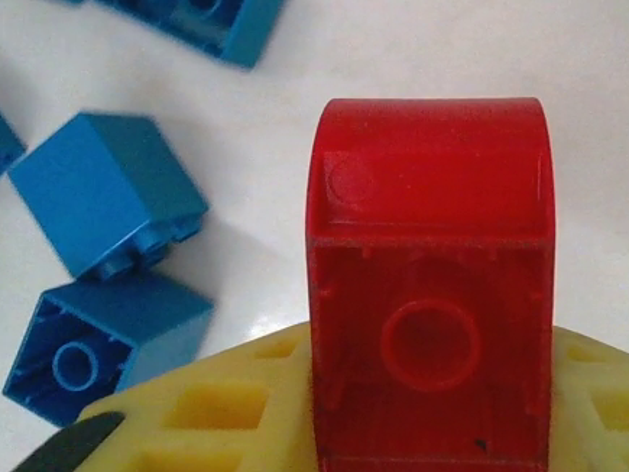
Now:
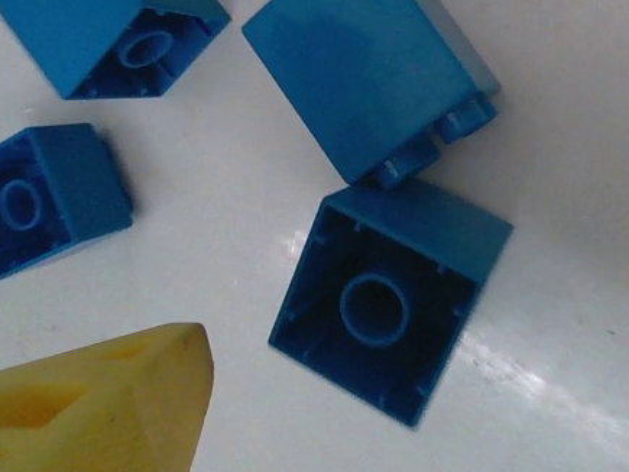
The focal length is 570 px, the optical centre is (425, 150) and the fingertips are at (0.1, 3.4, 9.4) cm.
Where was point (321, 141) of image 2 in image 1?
[58, 249]
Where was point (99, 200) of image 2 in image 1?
out of view
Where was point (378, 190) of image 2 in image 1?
[96, 282]
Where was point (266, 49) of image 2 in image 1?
[23, 188]
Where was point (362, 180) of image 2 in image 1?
[85, 276]
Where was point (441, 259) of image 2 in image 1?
[113, 332]
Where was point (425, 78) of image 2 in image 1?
[120, 214]
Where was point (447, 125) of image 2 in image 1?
[137, 242]
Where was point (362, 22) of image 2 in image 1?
[83, 175]
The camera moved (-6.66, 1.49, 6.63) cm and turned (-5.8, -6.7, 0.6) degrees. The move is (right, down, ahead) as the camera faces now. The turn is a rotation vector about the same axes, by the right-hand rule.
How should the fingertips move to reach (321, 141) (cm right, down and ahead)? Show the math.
In image 1: (58, 249)
Lens distortion: small
Corrected for the turn = (58, 249) rotated by (5.8, 6.7, -0.6) degrees = (150, 189)
Shift in x = 150 - 321 = -171 px
Pixels from centre = 150 - 425 = -275 px
Depth = (focal length * move right - pixels from centre * move ahead) / shift = (570 * (-6.66) - (-275) * 6.63) / (-171) = (-3796.2 - (-1823.25)) / (-171) = -1972.95 / (-171) = 11.5 cm
Right of the camera = (x - centre x) * depth / focal length = (321 - 425) * 11.5 / 570 = -2.1 cm
Down from the camera = (y - centre y) * depth / focal length = (141 - 150) * 11.5 / 570 = -0.2 cm
From the fingertips = (right, down, depth) - fingertips = (-2.1, -0.2, 11.5) - (0.1, 3.4, 9.4) = (-2.2, -3.6, 2.1) cm
Between the fingers? no
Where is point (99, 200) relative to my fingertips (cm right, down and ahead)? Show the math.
In image 1: out of view, so can't triangulate
Depth by eye ≈ 14.9 cm
Right of the camera = (x - centre x) * depth / focal length = (99 - 425) * 14.9 / 570 = -8.5 cm
Down from the camera = (y - centre y) * depth / focal length = (200 - 150) * 14.9 / 570 = 1.3 cm
From the fingertips = (right, down, depth) - fingertips = (-8.5, 1.3, 14.9) - (0.1, 3.4, 9.4) = (-8.6, -2.1, 5.5) cm
Between the fingers? no
